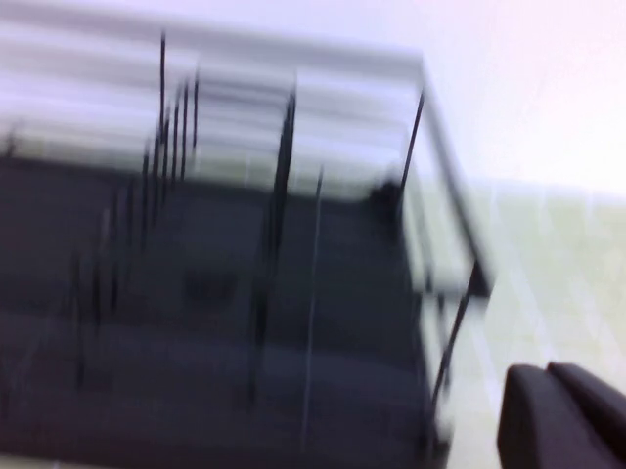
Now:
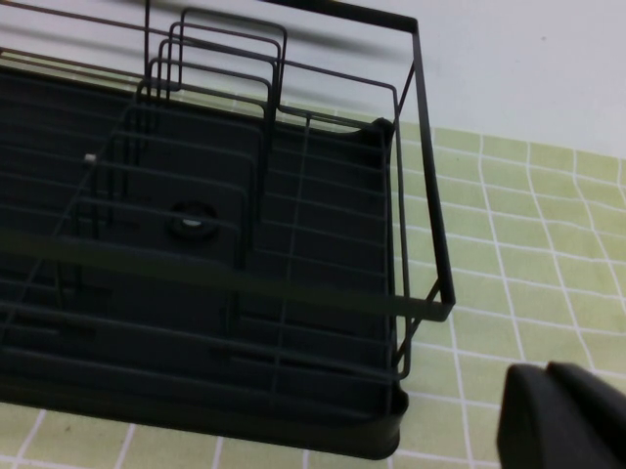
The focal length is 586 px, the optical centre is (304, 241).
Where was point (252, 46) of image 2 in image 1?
[261, 126]
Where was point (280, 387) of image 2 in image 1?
[312, 426]
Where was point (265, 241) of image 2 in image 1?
[285, 292]
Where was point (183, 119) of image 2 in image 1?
[197, 193]
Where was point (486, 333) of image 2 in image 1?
hidden
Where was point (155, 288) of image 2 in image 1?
[175, 338]
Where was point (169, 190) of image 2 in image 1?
[186, 251]
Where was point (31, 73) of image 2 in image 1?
[51, 161]
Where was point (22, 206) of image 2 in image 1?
[41, 270]
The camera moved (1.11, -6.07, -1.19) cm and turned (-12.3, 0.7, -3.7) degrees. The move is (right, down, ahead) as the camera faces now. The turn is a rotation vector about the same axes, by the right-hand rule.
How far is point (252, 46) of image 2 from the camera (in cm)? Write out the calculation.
Same point in image 1: (261, 126)
Lens distortion: small
With the camera's turn undone = (261, 126) rotated by (12.3, -0.7, 3.7) degrees = (263, -16)
Parallax in y = -16 - 46 = -62 px
Pixels from centre = -16 - 241 = -257 px
Depth = (focal length * move down - pixels from centre * move ahead) / parallax = (586 * (-6.07) - (-257) * (-1.19)) / (-62) = (-3557.02 - 305.83) / (-62) = -3862.85 / (-62) = 62.3 cm
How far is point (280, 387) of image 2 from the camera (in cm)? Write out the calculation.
Same point in image 1: (312, 426)
Lens distortion: small
With the camera's turn undone = (312, 426) rotated by (12.3, -0.7, 3.7) degrees = (297, 295)
Parallax in y = 295 - 387 = -92 px
Pixels from centre = 295 - 241 = 54 px
Depth = (focal length * move down - pixels from centre * move ahead) / parallax = (586 * (-6.07) - 54 * (-1.19)) / (-92) = (-3557.02 - (-64.26)) / (-92) = -3492.76 / (-92) = 38.0 cm
